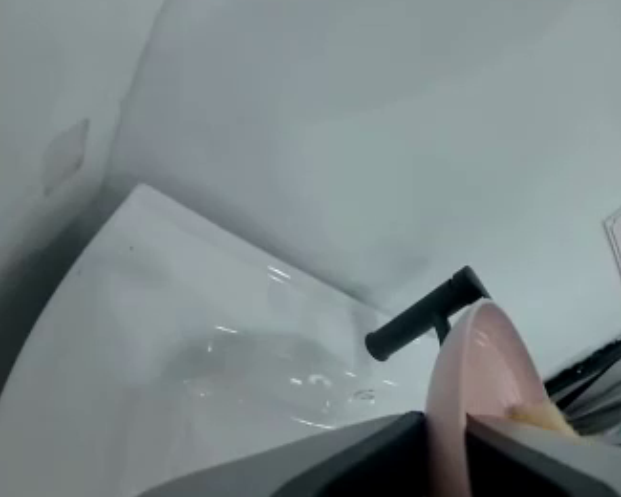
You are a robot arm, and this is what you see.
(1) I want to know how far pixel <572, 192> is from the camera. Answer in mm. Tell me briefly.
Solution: 279 mm or so.
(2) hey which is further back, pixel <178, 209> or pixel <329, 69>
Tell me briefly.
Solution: Pixel <178, 209>, by depth.
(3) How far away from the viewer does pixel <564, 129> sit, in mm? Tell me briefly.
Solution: About 238 mm from the camera.
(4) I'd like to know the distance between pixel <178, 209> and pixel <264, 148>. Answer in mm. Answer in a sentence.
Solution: It comes to 120 mm.
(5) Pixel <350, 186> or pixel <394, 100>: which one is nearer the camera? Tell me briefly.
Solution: Looks like pixel <394, 100>.
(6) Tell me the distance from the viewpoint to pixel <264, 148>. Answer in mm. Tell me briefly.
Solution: 312 mm, roughly.
